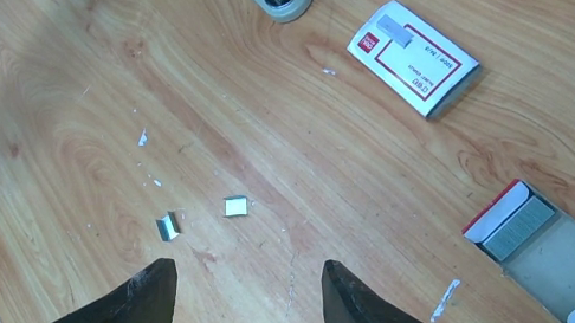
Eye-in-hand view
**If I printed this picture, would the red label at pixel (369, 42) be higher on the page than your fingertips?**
Yes.

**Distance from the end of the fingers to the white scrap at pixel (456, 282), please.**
14.0 cm.

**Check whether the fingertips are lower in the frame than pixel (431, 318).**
No.

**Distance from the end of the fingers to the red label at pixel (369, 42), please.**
18.3 cm.

